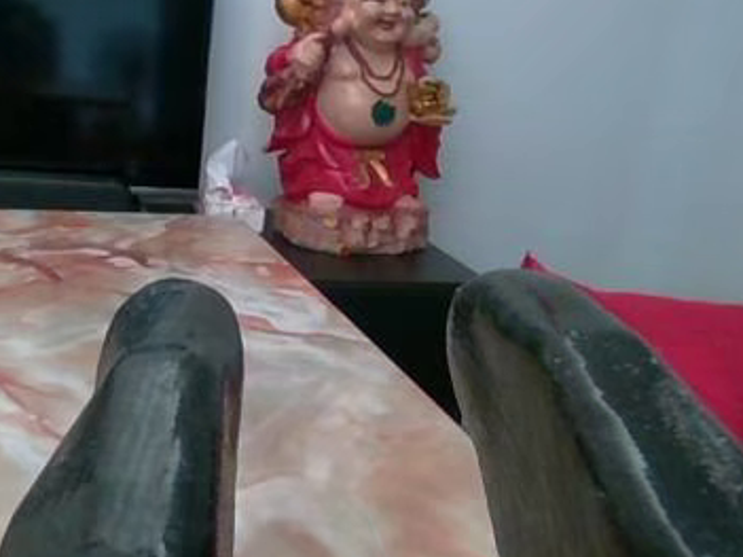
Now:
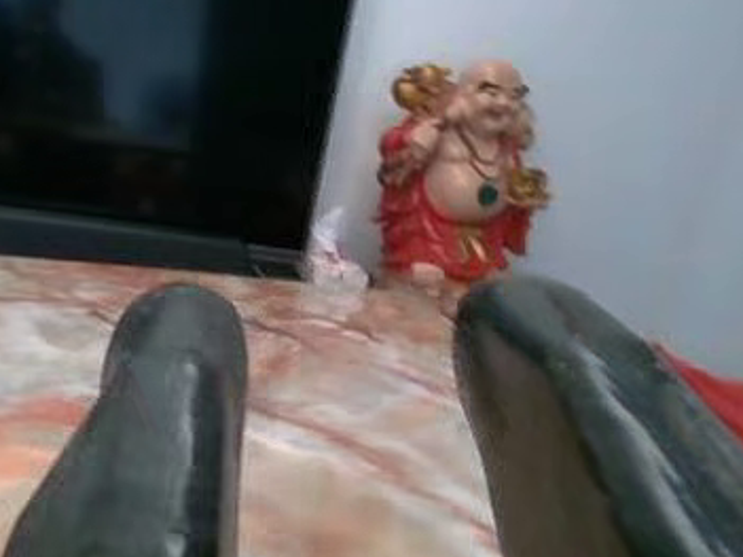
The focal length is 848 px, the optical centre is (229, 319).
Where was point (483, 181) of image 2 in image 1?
[379, 98]
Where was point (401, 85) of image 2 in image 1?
[283, 0]
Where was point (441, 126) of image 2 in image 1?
[325, 40]
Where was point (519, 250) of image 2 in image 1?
[434, 174]
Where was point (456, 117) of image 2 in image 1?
[343, 30]
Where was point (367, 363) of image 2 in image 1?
[111, 291]
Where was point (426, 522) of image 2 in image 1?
[26, 469]
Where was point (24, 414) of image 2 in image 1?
out of view
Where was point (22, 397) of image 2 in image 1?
out of view
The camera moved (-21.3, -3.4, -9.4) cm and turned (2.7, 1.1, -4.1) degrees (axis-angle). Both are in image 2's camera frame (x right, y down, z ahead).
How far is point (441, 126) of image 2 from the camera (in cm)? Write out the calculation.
In image 1: (325, 40)
Lens distortion: small
With the camera's turn undone = (325, 40) rotated by (-2.7, -1.1, 4.1) degrees = (325, 91)
Disparity in x = 325 - 441 = -116 px
Pixels from centre = 325 - 229 = 96 px
Depth = (focal length · move right - pixels from centre · move ahead) / disparity = (848 · (-21.3) - 96 · (-9.4)) / (-116) = (-18062.4 - (-902.4)) / (-116) = -17160 / (-116) = 147.9 cm
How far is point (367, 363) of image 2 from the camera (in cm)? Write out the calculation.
In image 1: (111, 291)
Lens distortion: small
With the camera's turn undone = (111, 291) rotated by (-2.7, -1.1, 4.1) degrees = (95, 322)
Disparity in x = 95 - 367 = -272 px
Pixels from centre = 95 - 229 = -134 px
Depth = (focal length · move right - pixels from centre · move ahead) / disparity = (848 · (-21.3) - (-134) · (-9.4)) / (-272) = (-18062.4 - 1259.6) / (-272) = -19322 / (-272) = 71.0 cm
